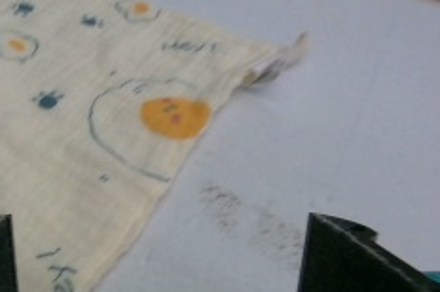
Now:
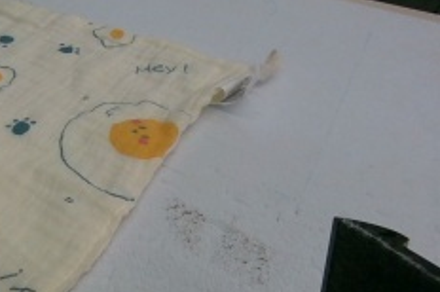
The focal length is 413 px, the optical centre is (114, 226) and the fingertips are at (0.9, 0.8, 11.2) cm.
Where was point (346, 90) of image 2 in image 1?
[374, 77]
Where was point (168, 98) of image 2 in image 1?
[198, 77]
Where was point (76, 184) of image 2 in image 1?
[110, 163]
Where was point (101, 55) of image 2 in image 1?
[126, 30]
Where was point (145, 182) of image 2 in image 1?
[179, 163]
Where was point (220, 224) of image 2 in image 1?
[255, 208]
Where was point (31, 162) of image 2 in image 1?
[61, 137]
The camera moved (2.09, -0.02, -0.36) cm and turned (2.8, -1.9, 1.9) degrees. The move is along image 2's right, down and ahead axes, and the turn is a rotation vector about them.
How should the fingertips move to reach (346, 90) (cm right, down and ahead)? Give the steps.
In image 1: (374, 77)
Lens distortion: small
Corrected for the turn = (374, 77) rotated by (-2.8, 1.9, -1.9) degrees = (384, 88)
Disparity in x = 384 - 346 = 38 px
Pixels from centre = 384 - 114 = 270 px
Depth = (focal length × move right - pixels from centre × move ahead) / disparity = (413 × 2.09 - 270 × (-0.36)) / 38 = (863.17 - (-97.2)) / 38 = 960.37 / 38 = 25.3 cm
Right of the camera ≈ 14.4 cm
Down from the camera ≈ -8.5 cm
From the fingertips = (right, down, depth) - fingertips = (14.4, -8.5, 25.3) - (0.9, 0.8, 11.2) = (13.5, -9.3, 14.1) cm
Would closing now pinch that exact spot? no
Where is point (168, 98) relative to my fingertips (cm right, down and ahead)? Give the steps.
In image 1: (198, 77)
Lens distortion: small
Corrected for the turn = (198, 77) rotated by (-2.8, 1.9, -1.9) degrees = (206, 96)
Disparity in x = 206 - 168 = 38 px
Pixels from centre = 206 - 114 = 92 px
Depth = (focal length × move right - pixels from centre × move ahead) / disparity = (413 × 2.09 - 92 × (-0.36)) / 38 = (863.17 - (-33.12)) / 38 = 896.29 / 38 = 23.6 cm
Right of the camera = (x - centre x) × depth / focal length = (168 - 114) × 23.6 / 413 = 3.1 cm
Down from the camera = (y - centre y) × depth / focal length = (98 - 226) × 23.6 / 413 = -7.3 cm
From the fingertips = (right, down, depth) - fingertips = (3.1, -7.3, 23.6) - (0.9, 0.8, 11.2) = (2.2, -8.1, 12.4) cm
Would closing now pinch that exact spot? no
